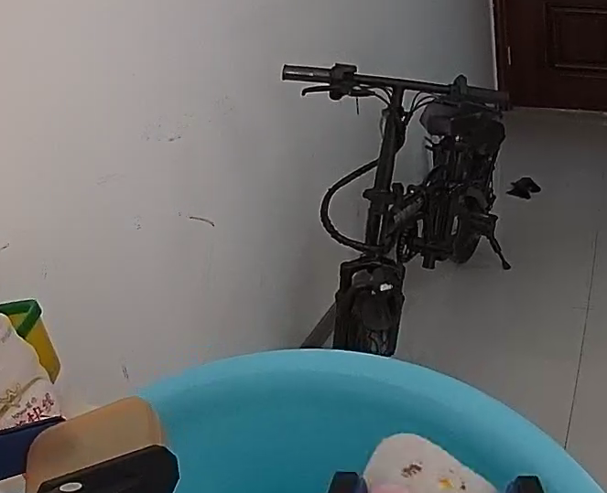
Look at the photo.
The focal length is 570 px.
From the viewpoint of this photo, point x=164, y=221 is one hundred seventeen centimetres away.
Looking through the camera, point x=545, y=93 is about three hundred sixty-four centimetres away.
The estimated depth of point x=441, y=330 from the camera is one hundred seventy centimetres.
From point x=164, y=221 to point x=18, y=130 it is forty centimetres.
The estimated depth of point x=525, y=344 from the camera is one hundred fifty-six centimetres.
Ranking point x=493, y=254 and point x=18, y=130 by depth, the farther comes out as point x=493, y=254.
The picture puts point x=257, y=278 at a depth of one hundred forty-eight centimetres.
